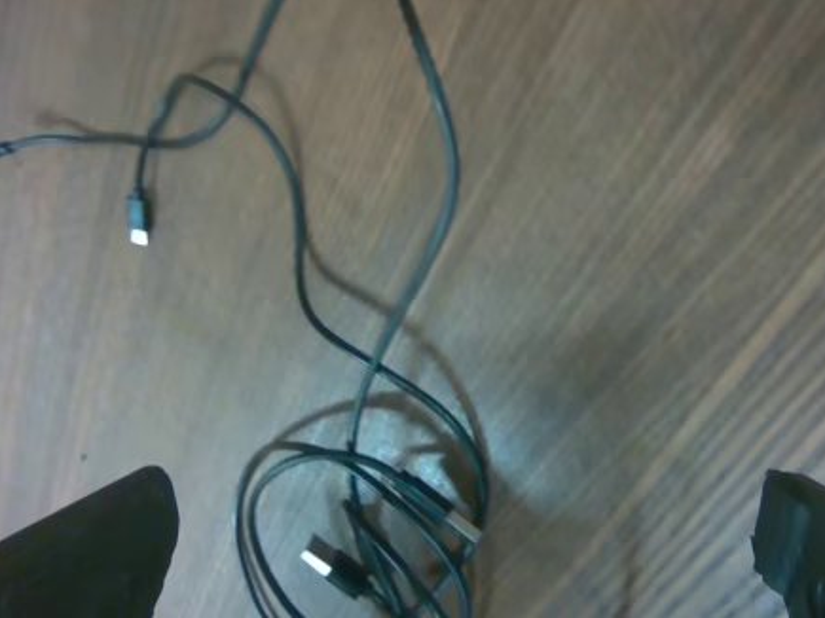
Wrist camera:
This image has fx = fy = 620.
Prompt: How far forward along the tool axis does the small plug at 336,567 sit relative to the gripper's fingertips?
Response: ~9.9 centimetres

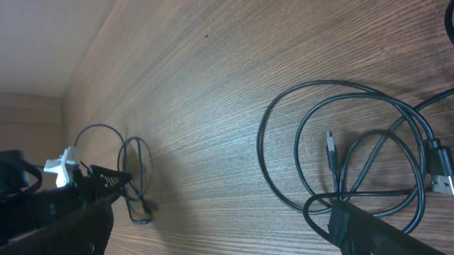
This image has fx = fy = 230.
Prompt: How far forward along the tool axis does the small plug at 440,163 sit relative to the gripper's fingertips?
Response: ~4.4 centimetres

